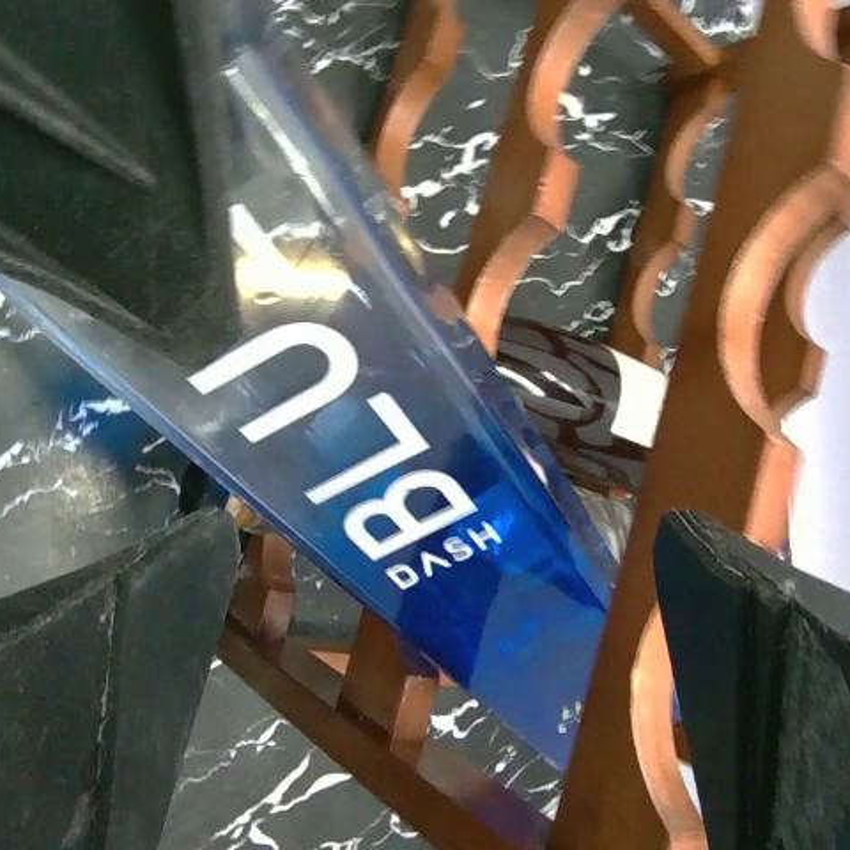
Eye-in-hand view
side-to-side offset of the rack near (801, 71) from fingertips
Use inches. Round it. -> Something like 4 in right.
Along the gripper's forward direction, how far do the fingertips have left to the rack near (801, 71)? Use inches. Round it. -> That'd be 5 in.
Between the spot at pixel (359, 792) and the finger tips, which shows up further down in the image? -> The spot at pixel (359, 792) is further down in the image.
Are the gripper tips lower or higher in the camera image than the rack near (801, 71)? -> In the camera image, the gripper tips appear lower than the rack near (801, 71).
